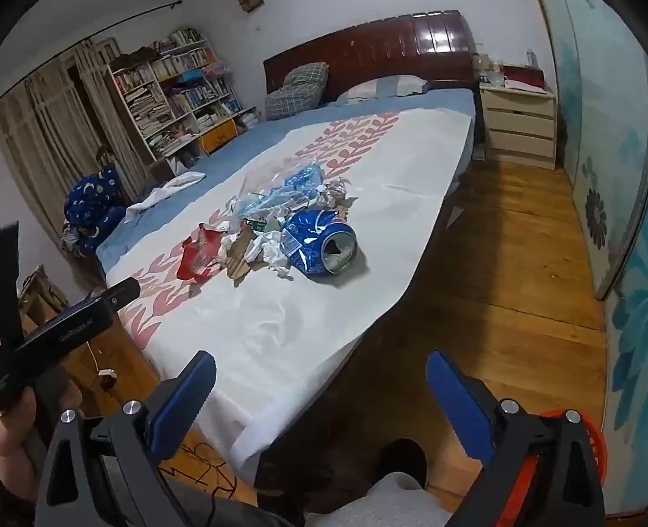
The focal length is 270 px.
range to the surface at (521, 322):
0.663 m
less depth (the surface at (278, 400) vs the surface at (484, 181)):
the surface at (278, 400)
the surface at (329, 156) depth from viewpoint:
0.763 m
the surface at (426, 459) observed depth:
0.495 m
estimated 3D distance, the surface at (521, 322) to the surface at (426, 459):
0.513 m
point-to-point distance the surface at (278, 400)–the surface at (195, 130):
2.809 m
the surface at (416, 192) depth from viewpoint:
0.444 m
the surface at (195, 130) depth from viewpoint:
2.233 m
